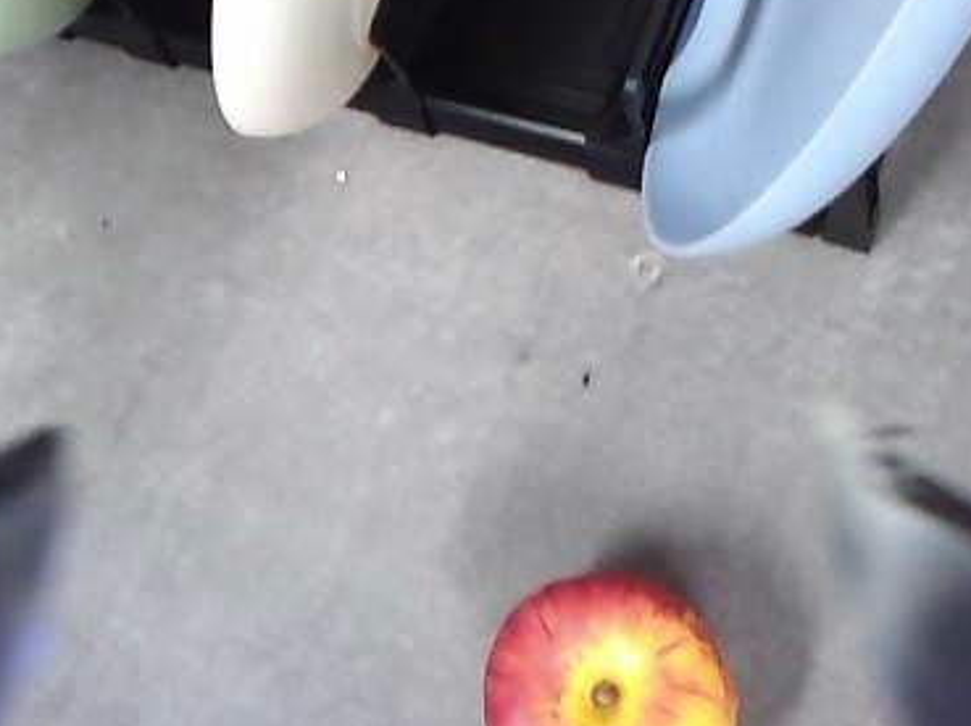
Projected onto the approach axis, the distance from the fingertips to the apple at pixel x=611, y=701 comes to 14.0 cm.
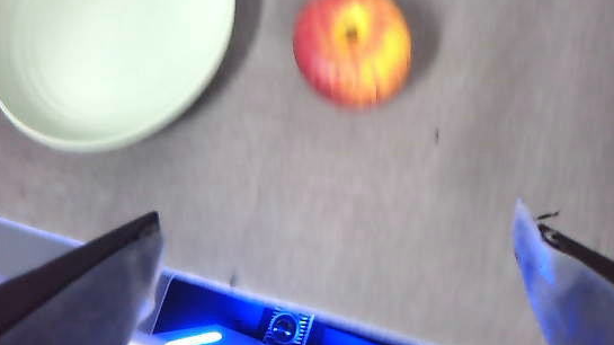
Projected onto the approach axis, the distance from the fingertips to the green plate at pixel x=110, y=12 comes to 28.1 cm.
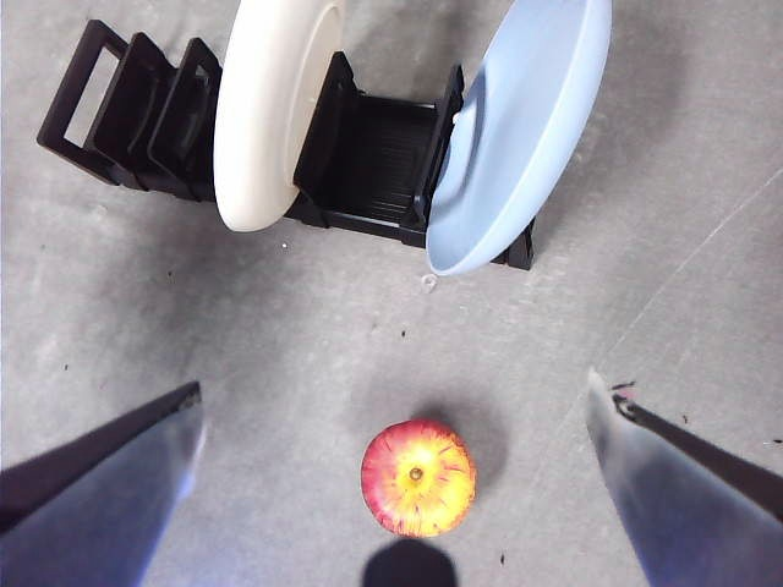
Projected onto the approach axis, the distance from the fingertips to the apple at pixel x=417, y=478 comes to 15.0 cm.
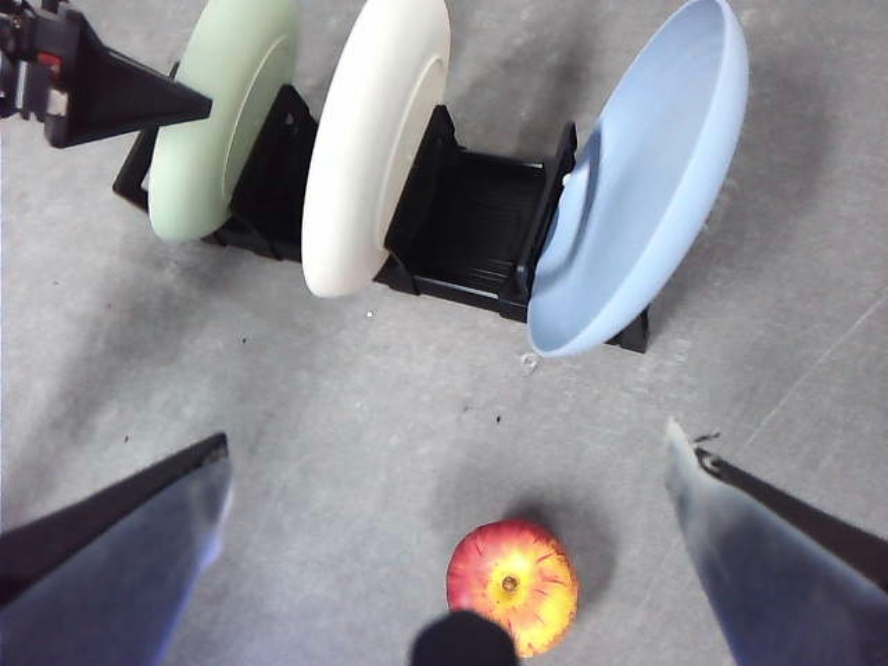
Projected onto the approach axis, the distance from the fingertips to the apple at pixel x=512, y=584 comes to 14.0 cm.
